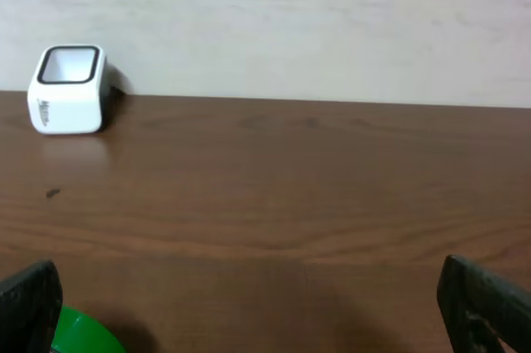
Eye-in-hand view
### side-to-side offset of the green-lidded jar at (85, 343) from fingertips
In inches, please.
Left by 3.2 inches

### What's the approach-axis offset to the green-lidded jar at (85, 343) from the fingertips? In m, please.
0.061 meters

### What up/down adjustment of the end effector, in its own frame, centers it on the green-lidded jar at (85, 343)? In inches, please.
Down by 3.8 inches

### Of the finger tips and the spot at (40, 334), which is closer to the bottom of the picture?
The spot at (40, 334)

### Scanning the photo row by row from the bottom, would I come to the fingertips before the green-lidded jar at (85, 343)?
No

